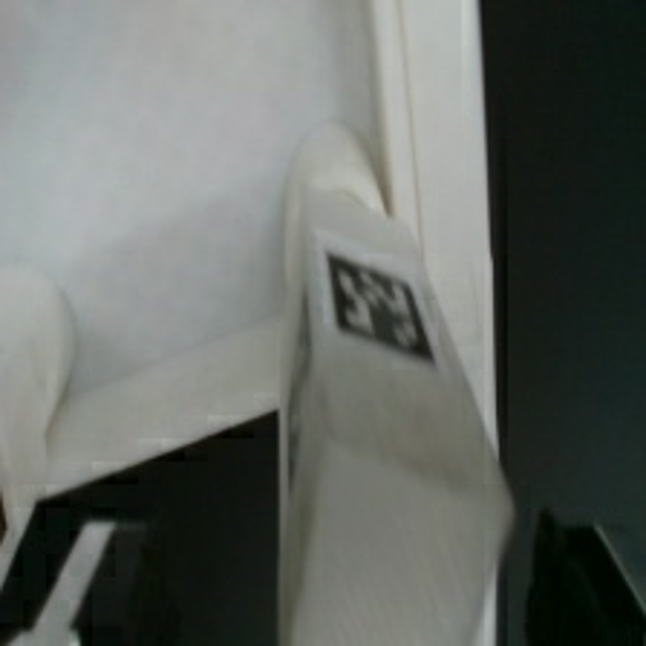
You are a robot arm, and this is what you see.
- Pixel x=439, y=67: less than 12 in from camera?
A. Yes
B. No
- A. Yes
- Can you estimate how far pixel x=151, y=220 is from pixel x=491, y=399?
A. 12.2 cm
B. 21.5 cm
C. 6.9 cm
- A. 12.2 cm
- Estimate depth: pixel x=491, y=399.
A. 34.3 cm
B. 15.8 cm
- B. 15.8 cm
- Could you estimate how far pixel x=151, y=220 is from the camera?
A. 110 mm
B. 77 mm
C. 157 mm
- C. 157 mm
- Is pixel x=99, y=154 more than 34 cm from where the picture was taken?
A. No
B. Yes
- A. No
